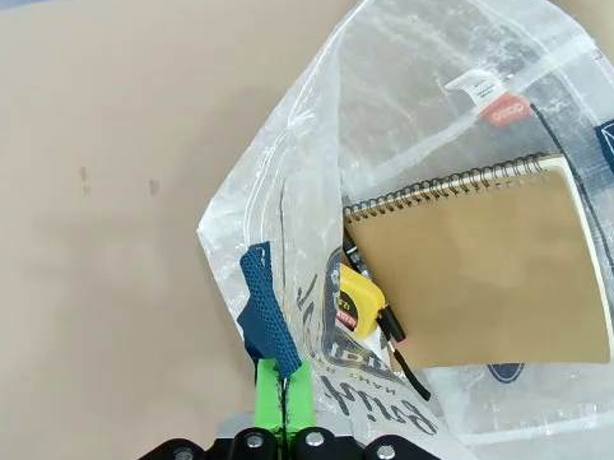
Operator: How far away from the viewer does the spot at (x=59, y=450) sit?
A) 15.8 cm
B) 22.2 cm
C) 31.2 cm
D) 43.8 cm
Robot: C
Operator: How far is the spot at (x=107, y=249) beyond the spot at (x=559, y=88) as seen from the camera?
A) 35.4 cm
B) 14.9 cm
C) 23.0 cm
Robot: B
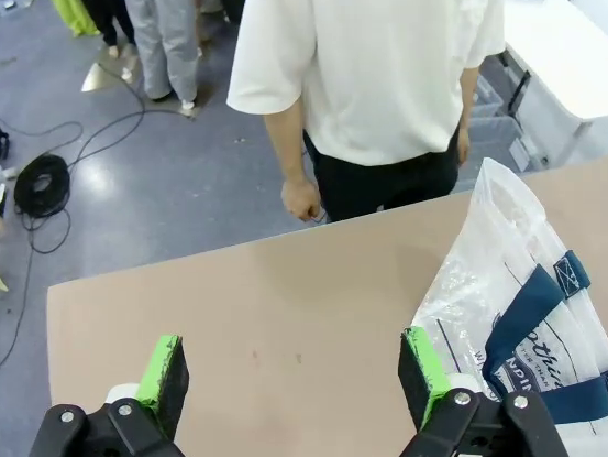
Operator: How far away from the viewer does the spot at (x=309, y=87) sit?
A) 27.1 cm
B) 88.9 cm
C) 59.8 cm
D) 40.3 cm
Robot: C
Operator: How far is the spot at (x=218, y=64) beyond the spot at (x=468, y=20) as seen from the camera?
A) 303.3 cm
B) 172.9 cm
C) 98.5 cm
D) 532.0 cm
Robot: B
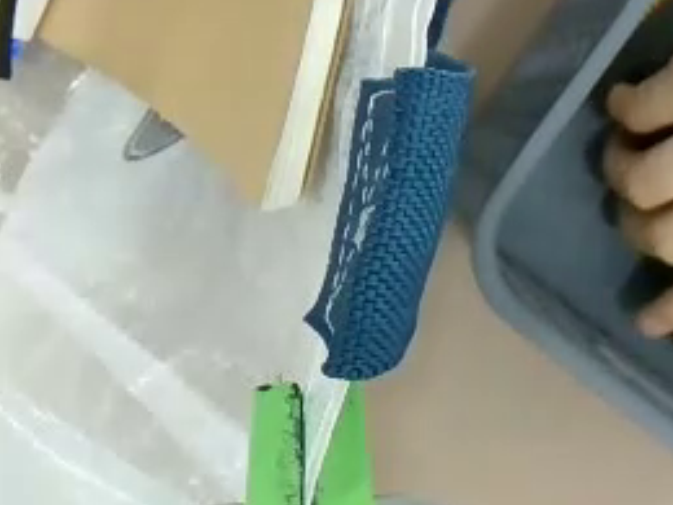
Operator: How far away from the viewer does the spot at (x=340, y=381) sit?
A) 13.2 cm
B) 6.3 cm
C) 9.2 cm
Robot: A
